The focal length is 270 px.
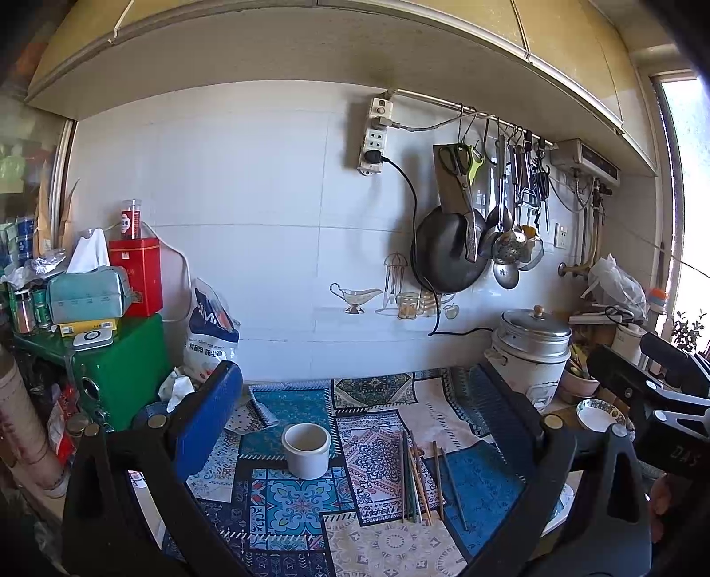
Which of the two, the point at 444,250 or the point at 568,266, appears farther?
the point at 568,266

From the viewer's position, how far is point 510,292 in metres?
0.785

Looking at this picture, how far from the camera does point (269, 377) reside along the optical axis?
2.324 feet

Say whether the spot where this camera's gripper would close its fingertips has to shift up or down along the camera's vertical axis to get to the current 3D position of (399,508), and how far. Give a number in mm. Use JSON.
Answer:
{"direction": "down", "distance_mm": 379}

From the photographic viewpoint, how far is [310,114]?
1.879 feet

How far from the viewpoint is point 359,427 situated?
0.617 m

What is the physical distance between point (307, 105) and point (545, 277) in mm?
931

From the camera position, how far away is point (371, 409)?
69.7 cm

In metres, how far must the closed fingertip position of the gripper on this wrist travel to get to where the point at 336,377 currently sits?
0.654

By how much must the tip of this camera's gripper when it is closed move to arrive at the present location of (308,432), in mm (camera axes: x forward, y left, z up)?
(353, 95, -259)

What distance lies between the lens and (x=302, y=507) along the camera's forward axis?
1.209 feet

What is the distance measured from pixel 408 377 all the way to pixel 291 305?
399 millimetres

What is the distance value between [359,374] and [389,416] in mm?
150

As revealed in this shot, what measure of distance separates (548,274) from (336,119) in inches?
33.67

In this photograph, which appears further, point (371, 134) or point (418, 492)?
point (371, 134)

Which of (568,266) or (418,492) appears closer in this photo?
(418,492)

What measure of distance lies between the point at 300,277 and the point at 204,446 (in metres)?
0.600

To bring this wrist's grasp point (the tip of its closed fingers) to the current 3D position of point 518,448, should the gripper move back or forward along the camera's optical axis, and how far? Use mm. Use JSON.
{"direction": "back", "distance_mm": 63}

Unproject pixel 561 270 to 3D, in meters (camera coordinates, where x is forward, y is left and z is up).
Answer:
(0.814, -0.772, 0.060)

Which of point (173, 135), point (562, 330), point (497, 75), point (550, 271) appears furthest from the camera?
point (550, 271)

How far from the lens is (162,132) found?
505mm

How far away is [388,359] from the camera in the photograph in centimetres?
75.7

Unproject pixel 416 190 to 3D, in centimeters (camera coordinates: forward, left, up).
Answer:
(66.0, -15.5, 24.5)

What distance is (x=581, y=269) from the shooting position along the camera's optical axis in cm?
76.6

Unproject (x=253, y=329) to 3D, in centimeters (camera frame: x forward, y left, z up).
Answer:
(67.0, 26.7, -11.2)

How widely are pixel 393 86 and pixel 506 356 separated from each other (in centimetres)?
76.3

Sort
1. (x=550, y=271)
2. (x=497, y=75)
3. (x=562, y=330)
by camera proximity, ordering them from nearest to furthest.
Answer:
(x=497, y=75) → (x=562, y=330) → (x=550, y=271)
